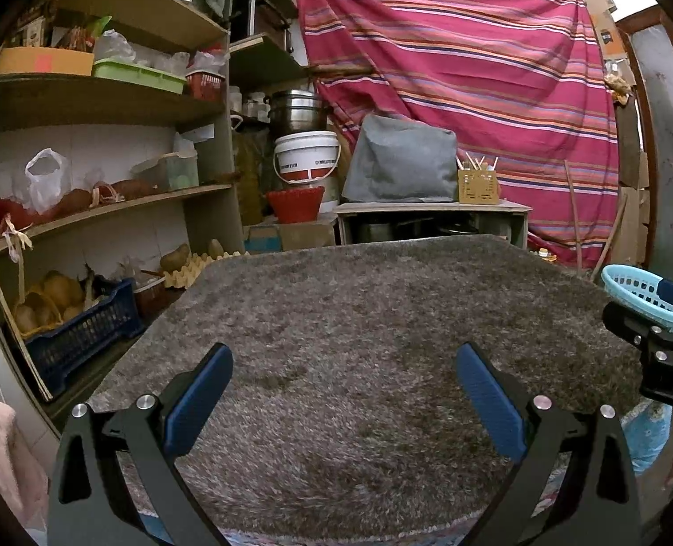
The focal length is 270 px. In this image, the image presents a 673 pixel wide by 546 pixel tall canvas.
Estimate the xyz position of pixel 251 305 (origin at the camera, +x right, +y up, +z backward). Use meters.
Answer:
(-0.130, -0.050, -0.407)

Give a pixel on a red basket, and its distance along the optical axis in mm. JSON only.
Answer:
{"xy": [293, 204], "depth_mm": 980}

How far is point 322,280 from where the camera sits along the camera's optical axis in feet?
1.578

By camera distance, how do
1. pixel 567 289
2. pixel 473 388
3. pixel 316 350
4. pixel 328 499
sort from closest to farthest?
pixel 473 388, pixel 328 499, pixel 316 350, pixel 567 289

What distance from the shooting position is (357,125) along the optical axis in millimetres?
1255

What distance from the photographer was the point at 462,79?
101.6cm

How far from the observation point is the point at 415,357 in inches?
9.97

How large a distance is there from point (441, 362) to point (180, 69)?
1011 mm

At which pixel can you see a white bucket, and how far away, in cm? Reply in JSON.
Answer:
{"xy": [305, 157], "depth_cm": 110.4}

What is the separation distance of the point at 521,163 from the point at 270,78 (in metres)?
1.381

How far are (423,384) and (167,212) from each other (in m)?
1.034

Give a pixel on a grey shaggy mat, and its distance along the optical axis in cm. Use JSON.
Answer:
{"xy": [364, 322], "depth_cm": 33.1}

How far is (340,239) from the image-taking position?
1.043m

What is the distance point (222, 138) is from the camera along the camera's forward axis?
0.846 metres

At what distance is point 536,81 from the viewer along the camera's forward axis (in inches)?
35.09

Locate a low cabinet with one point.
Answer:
[431,216]

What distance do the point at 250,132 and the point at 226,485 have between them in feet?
4.518

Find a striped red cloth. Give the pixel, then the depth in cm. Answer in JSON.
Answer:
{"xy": [475, 75], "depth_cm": 97.6}

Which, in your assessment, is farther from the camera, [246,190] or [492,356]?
[246,190]

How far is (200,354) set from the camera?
28.4 centimetres

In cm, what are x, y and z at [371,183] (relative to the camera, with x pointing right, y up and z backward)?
(14.9, 38.3, -112.6)

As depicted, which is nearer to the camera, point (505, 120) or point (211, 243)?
point (211, 243)
